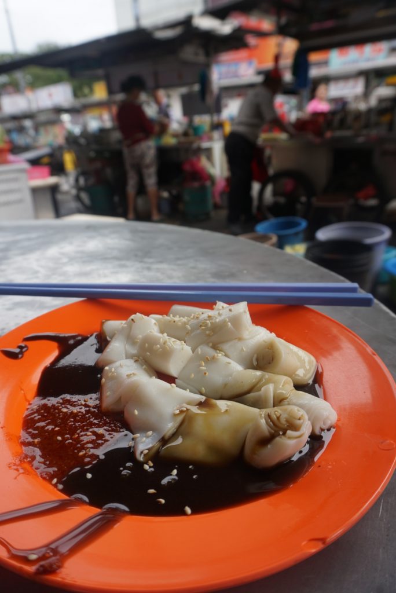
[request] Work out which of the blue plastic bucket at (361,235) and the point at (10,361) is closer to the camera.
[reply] the point at (10,361)
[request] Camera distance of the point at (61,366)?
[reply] 153.8 centimeters
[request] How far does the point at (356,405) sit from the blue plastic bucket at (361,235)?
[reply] 216.9 centimeters
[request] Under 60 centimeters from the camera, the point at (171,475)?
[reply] no
